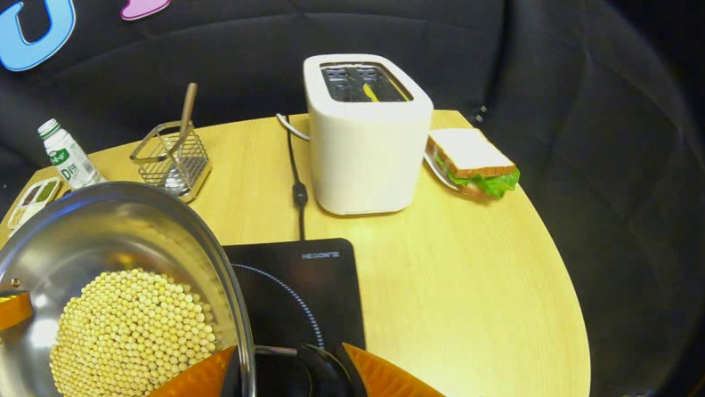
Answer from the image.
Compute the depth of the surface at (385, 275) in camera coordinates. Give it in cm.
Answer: Somewhere near 29.7 centimeters.
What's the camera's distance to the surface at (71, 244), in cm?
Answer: It's 14.3 centimeters away.
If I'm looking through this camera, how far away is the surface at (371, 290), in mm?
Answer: Around 283 millimeters.
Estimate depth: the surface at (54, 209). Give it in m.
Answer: Maybe 0.129 meters.
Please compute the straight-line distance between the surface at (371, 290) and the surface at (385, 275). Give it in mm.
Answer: Looks like 26 millimeters.
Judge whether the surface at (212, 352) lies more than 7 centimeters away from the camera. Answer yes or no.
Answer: yes
